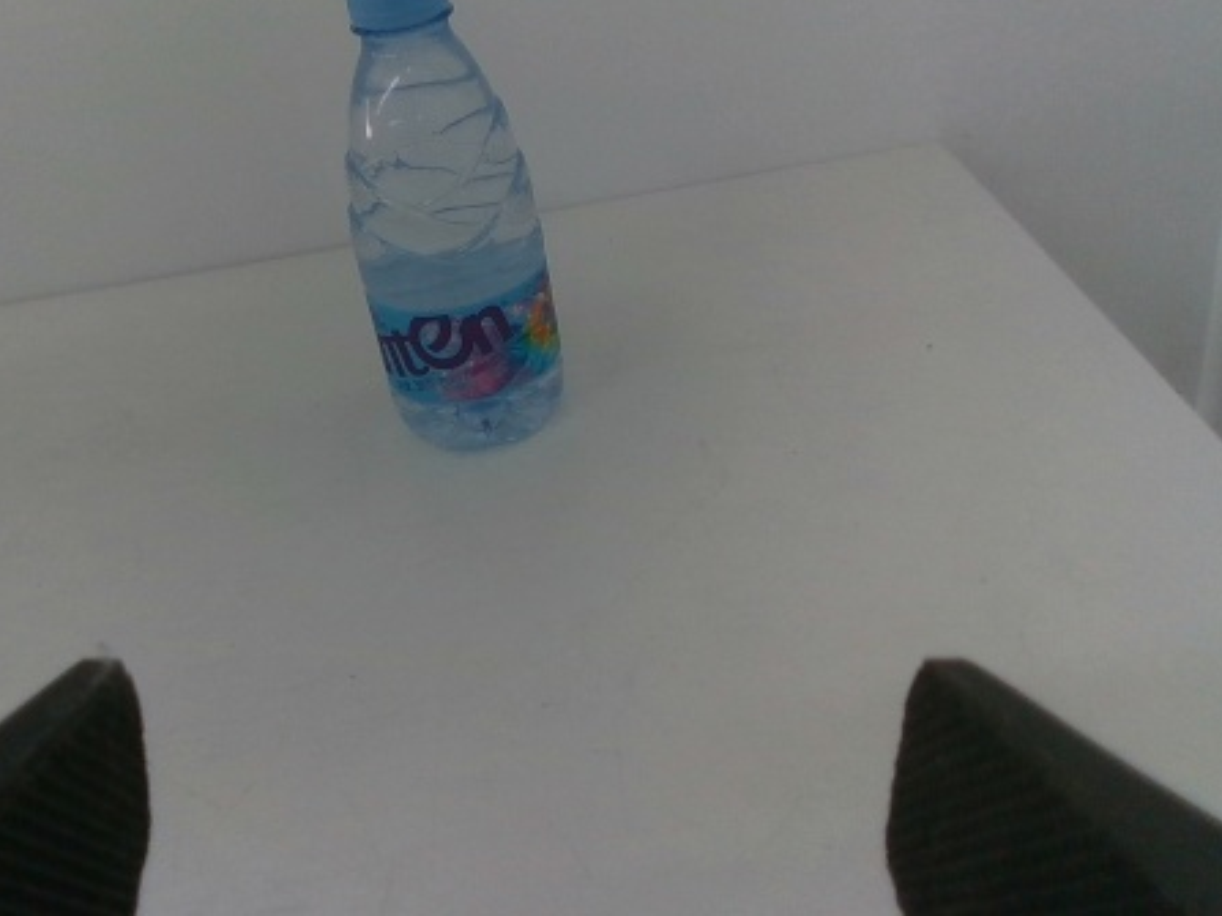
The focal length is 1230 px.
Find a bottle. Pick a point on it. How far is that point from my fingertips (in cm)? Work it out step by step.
Where the fingertips would meet: at (522, 751), depth ≈ 11.9 cm
Bottle: at (444, 217), depth ≈ 40.9 cm
Ahead = object depth - fingertip depth = 40.9 - 11.9 = 29.0 cm
Right of the fingertips ≈ -1.0 cm
Down from the fingertips ≈ -9.9 cm
Total distance = √(ahead² + right² + down²) = √(29.0² + (-1.0)² + (-9.9)²) = 30.7 cm
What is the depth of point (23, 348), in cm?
61.2
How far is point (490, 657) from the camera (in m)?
0.366
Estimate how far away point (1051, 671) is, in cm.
32.4
